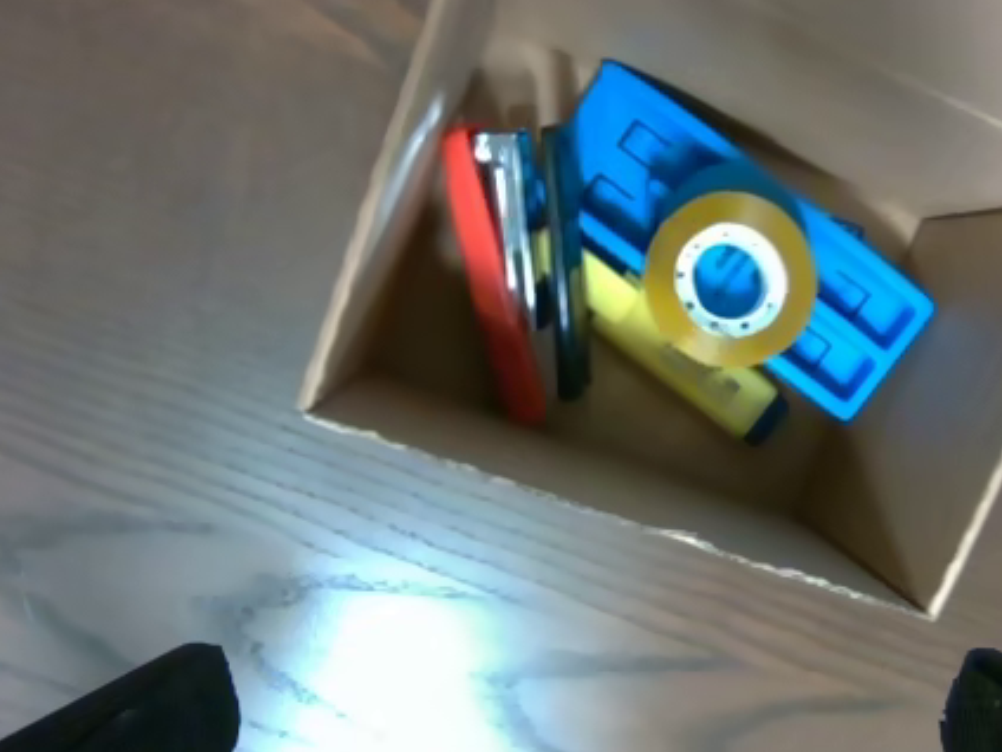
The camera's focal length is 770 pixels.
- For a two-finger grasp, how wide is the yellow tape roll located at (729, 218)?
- 54mm.
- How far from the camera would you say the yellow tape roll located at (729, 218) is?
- 236mm.
